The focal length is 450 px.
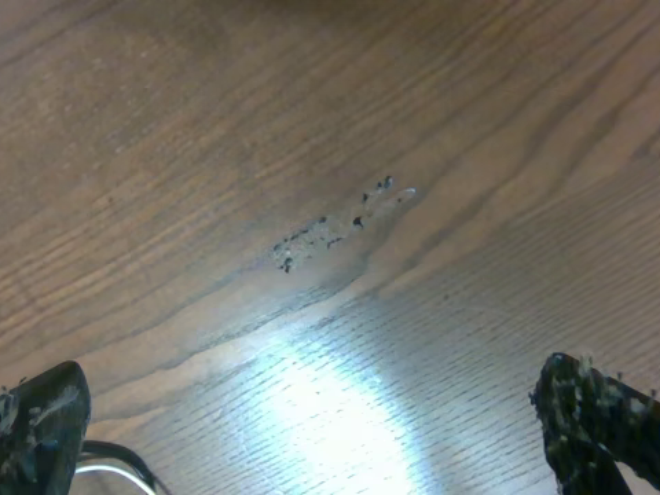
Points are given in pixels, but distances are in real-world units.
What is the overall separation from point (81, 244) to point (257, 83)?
0.124 metres

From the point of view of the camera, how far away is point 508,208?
9.35 inches

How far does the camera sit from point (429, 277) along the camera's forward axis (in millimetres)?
243

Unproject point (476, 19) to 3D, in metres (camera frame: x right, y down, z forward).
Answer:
(0.070, -0.109, 0.217)

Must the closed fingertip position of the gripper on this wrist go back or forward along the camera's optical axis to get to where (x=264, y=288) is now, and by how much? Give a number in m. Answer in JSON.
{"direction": "forward", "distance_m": 0.143}

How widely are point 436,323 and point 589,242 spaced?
0.298ft

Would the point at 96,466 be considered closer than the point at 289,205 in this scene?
No

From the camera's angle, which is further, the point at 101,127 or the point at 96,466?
the point at 96,466

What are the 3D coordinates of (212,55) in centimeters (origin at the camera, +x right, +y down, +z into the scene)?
(-5.7, -9.3, 21.2)

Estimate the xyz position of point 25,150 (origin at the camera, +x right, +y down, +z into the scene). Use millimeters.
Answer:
(-154, -49, 215)

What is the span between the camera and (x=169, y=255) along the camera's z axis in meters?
0.231

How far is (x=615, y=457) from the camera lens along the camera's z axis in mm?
76

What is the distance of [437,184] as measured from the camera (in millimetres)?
233

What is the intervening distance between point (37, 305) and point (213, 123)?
0.138 metres

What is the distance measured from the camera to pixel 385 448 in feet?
0.861

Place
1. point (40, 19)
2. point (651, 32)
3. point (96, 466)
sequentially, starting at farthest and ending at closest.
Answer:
point (96, 466) > point (651, 32) > point (40, 19)

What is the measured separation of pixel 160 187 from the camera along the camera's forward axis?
0.223 metres

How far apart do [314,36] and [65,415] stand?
0.193 m

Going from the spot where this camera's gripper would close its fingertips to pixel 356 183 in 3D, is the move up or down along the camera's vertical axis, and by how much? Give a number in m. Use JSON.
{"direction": "up", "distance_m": 0.067}

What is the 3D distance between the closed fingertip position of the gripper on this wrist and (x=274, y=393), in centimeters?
16.6

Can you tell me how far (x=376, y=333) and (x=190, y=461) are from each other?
5.23 inches

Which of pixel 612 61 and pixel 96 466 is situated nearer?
pixel 612 61

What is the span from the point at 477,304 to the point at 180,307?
0.161 metres

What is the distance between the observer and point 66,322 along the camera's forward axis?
23.5cm

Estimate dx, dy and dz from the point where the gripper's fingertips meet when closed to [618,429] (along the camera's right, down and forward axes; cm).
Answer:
(5.3, -0.5, -2.0)

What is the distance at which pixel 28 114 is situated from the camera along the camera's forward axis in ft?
0.693

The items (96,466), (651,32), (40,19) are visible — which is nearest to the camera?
(40,19)
